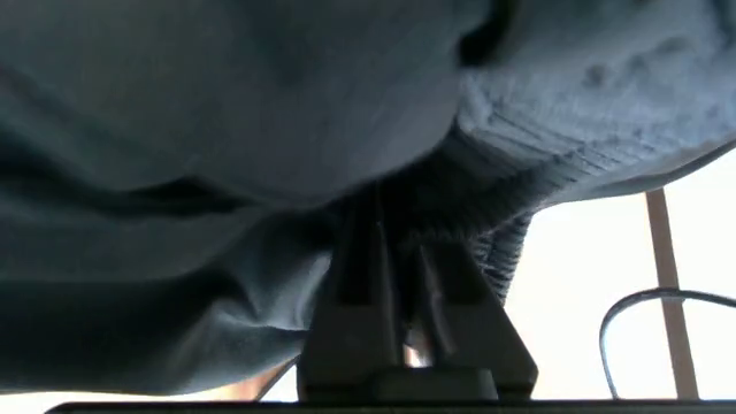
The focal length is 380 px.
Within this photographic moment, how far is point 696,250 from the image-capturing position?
4.092 feet

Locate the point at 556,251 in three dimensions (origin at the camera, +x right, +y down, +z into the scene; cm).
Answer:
(70.0, 16.8, 136.9)

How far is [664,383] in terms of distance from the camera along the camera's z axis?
1303 mm

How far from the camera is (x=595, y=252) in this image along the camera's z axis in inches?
54.73

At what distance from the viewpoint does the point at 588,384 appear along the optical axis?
1.275m

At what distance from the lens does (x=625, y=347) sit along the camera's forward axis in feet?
4.287

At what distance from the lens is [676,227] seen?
4.307 ft

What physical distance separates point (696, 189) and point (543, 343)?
72.0 centimetres

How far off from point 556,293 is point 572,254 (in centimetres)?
16.3

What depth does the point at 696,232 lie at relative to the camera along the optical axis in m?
1.244

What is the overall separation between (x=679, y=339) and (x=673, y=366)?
0.332ft

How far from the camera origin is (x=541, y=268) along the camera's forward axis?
1.346m

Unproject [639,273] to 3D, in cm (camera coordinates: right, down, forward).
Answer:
(103.2, 25.5, 139.4)

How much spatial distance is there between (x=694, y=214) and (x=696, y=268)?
0.181m

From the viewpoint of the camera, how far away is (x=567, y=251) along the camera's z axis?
1.376m

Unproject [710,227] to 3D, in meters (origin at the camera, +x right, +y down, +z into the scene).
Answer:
(1.114, 0.071, 1.200)
